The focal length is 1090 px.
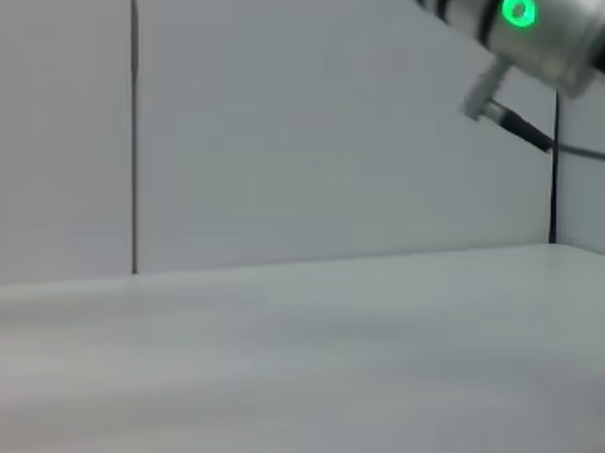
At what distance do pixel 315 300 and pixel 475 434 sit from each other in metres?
0.277

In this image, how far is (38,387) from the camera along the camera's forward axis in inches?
23.85

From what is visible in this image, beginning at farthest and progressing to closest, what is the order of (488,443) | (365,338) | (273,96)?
(273,96), (365,338), (488,443)

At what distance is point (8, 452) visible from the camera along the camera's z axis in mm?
519

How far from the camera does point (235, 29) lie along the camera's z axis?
85.8 cm

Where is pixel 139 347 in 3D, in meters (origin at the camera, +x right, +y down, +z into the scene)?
(-0.096, 0.072, 0.679)

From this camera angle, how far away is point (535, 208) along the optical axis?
1.007 meters

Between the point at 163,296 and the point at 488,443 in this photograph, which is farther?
the point at 163,296

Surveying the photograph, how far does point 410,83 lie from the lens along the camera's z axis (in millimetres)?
930

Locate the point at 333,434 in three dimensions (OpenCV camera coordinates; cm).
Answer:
(1.5, 9.9, 53.2)

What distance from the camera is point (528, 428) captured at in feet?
1.760

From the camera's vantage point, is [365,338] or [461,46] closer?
[365,338]

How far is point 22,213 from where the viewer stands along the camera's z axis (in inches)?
32.49

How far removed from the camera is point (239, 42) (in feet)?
2.828

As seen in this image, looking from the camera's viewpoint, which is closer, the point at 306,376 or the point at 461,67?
the point at 306,376

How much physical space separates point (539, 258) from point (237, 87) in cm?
30.3

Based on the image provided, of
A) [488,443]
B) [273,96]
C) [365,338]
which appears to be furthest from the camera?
[273,96]

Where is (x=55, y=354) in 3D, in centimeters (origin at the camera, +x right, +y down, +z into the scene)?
(-14.2, 7.4, 66.6)

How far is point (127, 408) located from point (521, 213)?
0.527m

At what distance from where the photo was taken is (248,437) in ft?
1.740

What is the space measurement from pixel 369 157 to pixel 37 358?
1.196 ft

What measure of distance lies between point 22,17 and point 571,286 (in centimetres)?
45.3

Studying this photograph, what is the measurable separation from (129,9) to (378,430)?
42.3 cm
